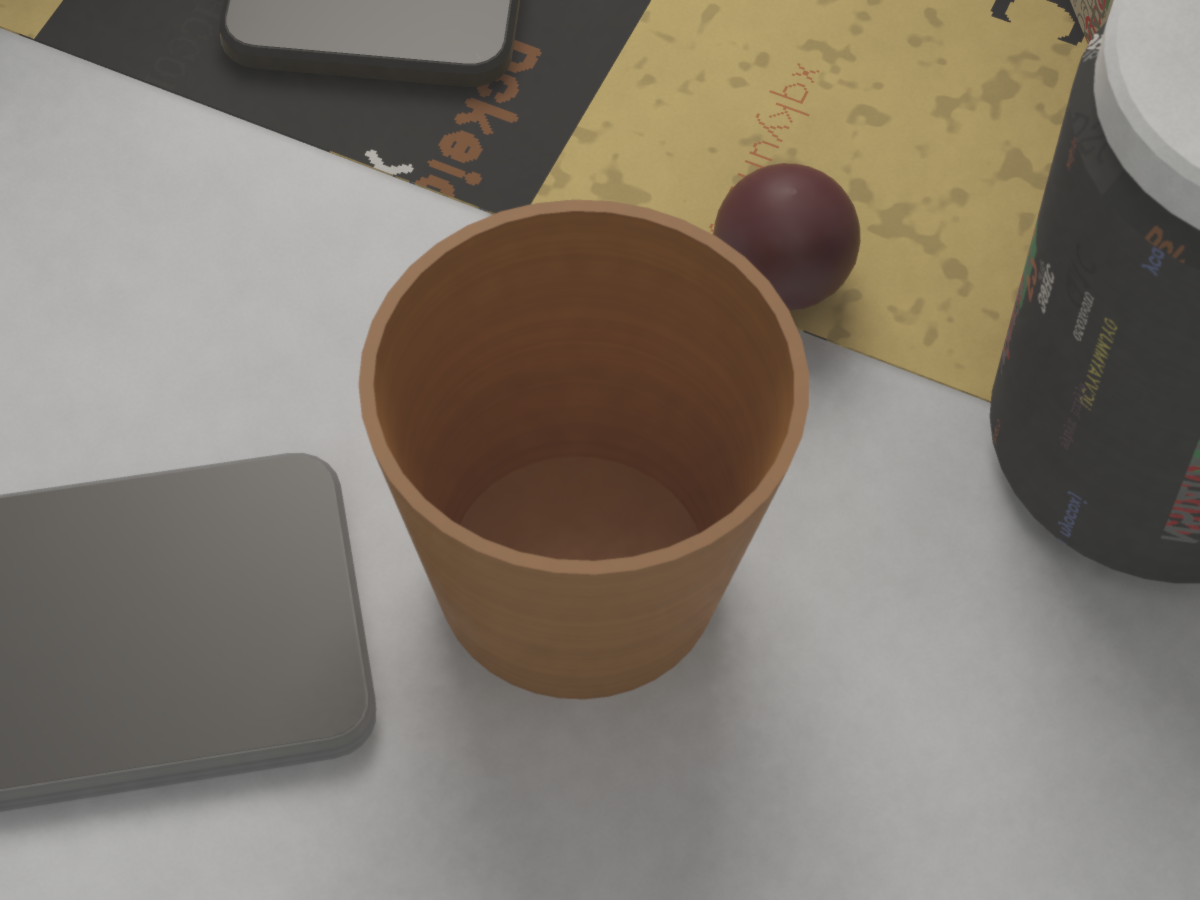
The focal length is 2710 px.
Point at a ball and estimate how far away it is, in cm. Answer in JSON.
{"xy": [792, 230], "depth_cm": 62.2}
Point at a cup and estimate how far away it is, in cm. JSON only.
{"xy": [582, 434], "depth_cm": 61.6}
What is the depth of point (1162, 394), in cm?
54.9
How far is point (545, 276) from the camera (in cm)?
57.9
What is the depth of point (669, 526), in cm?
61.3
